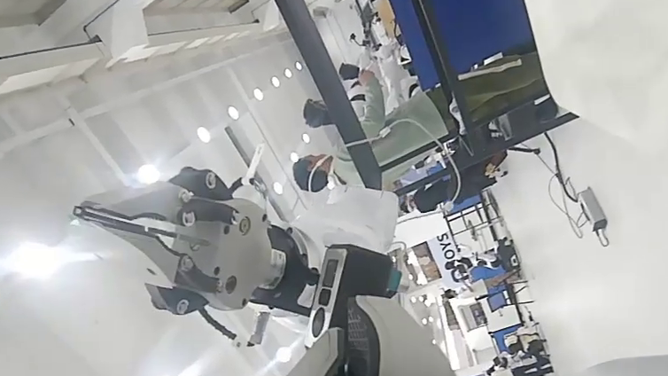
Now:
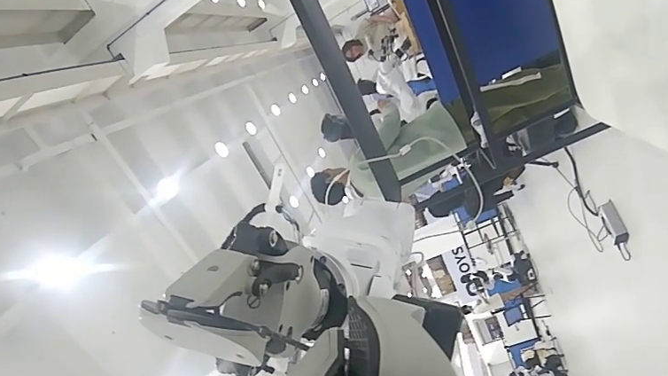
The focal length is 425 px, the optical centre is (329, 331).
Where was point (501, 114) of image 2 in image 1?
[481, 102]
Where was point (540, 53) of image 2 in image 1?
[518, 41]
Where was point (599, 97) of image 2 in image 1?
[566, 90]
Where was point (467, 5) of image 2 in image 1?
out of view
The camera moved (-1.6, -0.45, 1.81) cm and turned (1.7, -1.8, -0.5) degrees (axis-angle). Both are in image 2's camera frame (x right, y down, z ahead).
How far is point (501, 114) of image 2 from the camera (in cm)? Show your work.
In image 1: (481, 102)
Lens distortion: small
Without the rotation = (481, 102) rotated by (-1.7, 1.8, 0.5) degrees = (496, 117)
Disparity in x = 496 - 501 = -5 px, too small to triangulate
Depth ~ 183.2 cm
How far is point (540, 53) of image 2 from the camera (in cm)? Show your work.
In image 1: (518, 41)
Lens distortion: too large to triangulate
Depth ~ 152.7 cm
